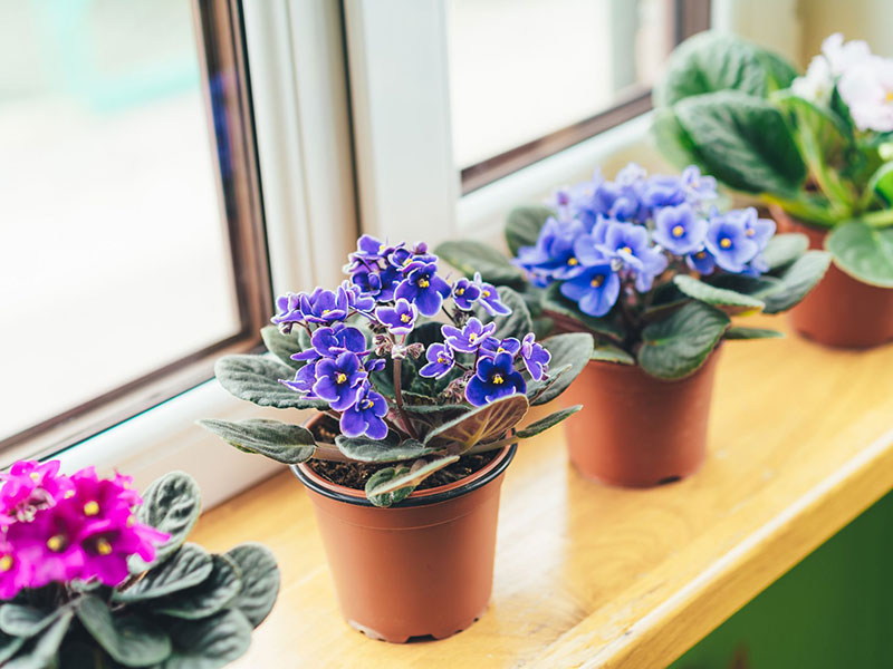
Operator: Is the terracotta plastic pot at 412,552 in excess of 48 cm from the lens? Yes or no?
Robot: Yes.
Operator: Need the closer of the flower cluster at 389,329 and the dark green leaf at 742,142 to the camera. Use a full sentence.
Robot: Of the flower cluster at 389,329 and the dark green leaf at 742,142, the camera is closer to the flower cluster.
Operator: What distance separates the plant in pot at 402,426 from the camera? A rough figure will do. Use a full sentence.
Robot: The distance from the camera to the plant in pot at 402,426 is 76 cm.
Operator: Who's farther from the camera here, the spot at 399,98 or the pot rim at 416,495? Use a full sentence.
Robot: Between the spot at 399,98 and the pot rim at 416,495, the more distant from the lens is the spot at 399,98.
